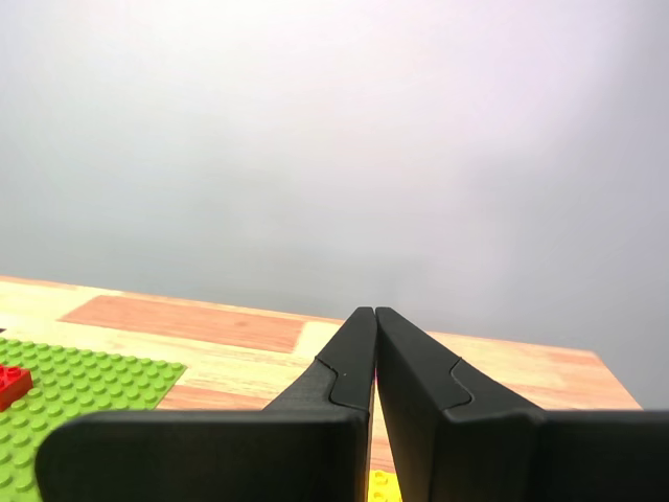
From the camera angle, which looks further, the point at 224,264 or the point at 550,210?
the point at 224,264

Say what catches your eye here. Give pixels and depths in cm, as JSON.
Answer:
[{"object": "baseplate", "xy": [84, 382], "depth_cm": 37.5}, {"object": "red brick", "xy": [7, 382], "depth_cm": 34.5}]

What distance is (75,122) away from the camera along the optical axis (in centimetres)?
101.3

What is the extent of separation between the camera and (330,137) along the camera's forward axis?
3.178ft

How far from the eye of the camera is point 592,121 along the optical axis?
0.894m

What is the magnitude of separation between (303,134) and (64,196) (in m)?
0.661

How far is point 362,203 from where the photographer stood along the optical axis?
1011mm

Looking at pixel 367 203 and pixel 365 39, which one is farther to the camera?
pixel 367 203

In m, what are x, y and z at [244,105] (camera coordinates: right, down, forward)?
(-0.228, -0.342, 0.965)

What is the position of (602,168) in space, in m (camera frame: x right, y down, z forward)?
(0.587, -0.184, 0.920)

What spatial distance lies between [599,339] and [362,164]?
753 millimetres

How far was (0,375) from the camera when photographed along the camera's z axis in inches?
13.94

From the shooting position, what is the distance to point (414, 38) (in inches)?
34.73

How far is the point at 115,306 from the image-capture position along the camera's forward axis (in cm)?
52.2

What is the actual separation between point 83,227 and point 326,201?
66.4 centimetres

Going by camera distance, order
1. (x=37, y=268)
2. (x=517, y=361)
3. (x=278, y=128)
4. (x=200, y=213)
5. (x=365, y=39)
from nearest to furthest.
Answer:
(x=517, y=361) → (x=365, y=39) → (x=278, y=128) → (x=200, y=213) → (x=37, y=268)

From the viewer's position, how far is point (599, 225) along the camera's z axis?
96.0 cm

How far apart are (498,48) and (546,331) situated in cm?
69.3
